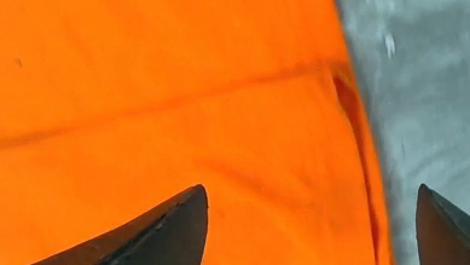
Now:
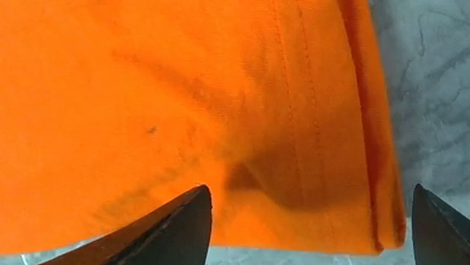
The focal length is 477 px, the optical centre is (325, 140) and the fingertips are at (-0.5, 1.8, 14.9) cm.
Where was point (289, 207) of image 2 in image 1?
[314, 262]
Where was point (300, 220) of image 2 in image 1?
out of view
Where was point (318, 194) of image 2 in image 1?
[336, 252]
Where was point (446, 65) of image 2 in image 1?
[419, 167]
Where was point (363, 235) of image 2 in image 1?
out of view
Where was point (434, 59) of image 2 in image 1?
[411, 163]
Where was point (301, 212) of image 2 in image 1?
out of view
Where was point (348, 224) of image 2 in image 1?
out of view
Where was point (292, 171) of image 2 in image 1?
[319, 237]
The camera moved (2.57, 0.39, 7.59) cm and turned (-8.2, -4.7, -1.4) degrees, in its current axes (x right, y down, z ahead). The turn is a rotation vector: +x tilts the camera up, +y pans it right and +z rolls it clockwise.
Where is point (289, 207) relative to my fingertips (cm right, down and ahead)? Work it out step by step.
In image 1: (314, 262)
Lens distortion: small
Without the rotation = (314, 262) rotated by (8.2, 4.7, 1.4) degrees = (351, 192)
Parallax in x = 351 - 289 = 62 px
Pixels from centre = 351 - 325 = 26 px
Depth = (focal length * move right - pixels from centre * move ahead) / parallax = (477 * 2.57 - 26 * 7.59) / 62 = (1225.89 - 197.34) / 62 = 1028.55 / 62 = 16.6 cm
Right of the camera = (x - centre x) * depth / focal length = (289 - 325) * 16.6 / 477 = -1.3 cm
Down from the camera = (y - centre y) * depth / focal length = (207 - 140) * 16.6 / 477 = 2.3 cm
Offset = (right, down, depth) - fingertips = (-1.3, 2.3, 16.6) - (-0.5, 1.8, 14.9) = (-0.8, 0.5, 1.7) cm
Would closing now pinch that exact spot? maybe
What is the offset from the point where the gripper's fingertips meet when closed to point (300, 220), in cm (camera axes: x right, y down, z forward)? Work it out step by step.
In image 1: out of view, so can't triangulate
Estimated depth ~ 16.5 cm
Right of the camera = (x - centre x) * depth / focal length = (300 - 325) * 16.5 / 477 = -0.9 cm
Down from the camera = (y - centre y) * depth / focal length = (220 - 140) * 16.5 / 477 = 2.8 cm
Offset = (right, down, depth) - fingertips = (-0.9, 2.8, 16.5) - (-0.5, 1.8, 14.9) = (-0.4, 1.0, 1.6) cm
Would closing now pinch that exact spot? no
